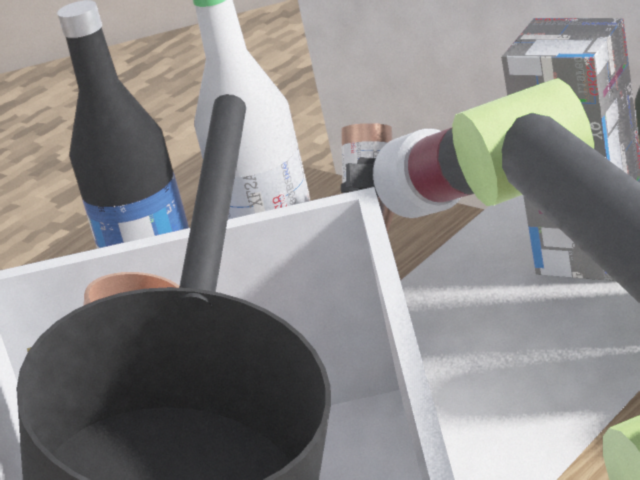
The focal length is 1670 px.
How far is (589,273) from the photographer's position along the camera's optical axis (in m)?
1.348

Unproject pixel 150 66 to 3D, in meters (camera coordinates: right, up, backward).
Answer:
(-0.368, 0.376, -3.619)

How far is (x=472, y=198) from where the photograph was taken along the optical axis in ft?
5.760

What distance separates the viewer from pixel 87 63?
4.144 feet

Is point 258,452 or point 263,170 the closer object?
point 258,452

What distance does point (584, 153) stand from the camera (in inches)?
41.03

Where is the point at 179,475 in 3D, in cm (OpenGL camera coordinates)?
(-8.2, -13.8, -97.7)

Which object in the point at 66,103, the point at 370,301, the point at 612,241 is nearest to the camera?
the point at 612,241

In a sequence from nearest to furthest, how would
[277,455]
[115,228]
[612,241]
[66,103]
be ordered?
[612,241] < [277,455] < [115,228] < [66,103]

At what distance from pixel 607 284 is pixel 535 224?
0.246 feet

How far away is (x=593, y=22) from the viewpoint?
1.298 meters

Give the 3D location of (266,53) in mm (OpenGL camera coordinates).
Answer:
(-114, 397, -3551)

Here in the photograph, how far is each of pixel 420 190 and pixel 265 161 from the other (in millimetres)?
126

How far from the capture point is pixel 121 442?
3.264 ft

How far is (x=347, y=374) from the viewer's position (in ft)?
4.114

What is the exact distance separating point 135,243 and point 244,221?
0.262 feet

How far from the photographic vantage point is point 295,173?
1320 mm

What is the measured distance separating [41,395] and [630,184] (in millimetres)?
362

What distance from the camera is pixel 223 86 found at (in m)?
1.278

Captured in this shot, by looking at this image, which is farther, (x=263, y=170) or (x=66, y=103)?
(x=66, y=103)

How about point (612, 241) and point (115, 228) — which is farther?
point (115, 228)

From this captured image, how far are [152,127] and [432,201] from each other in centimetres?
22.6

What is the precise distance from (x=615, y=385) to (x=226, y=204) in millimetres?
360
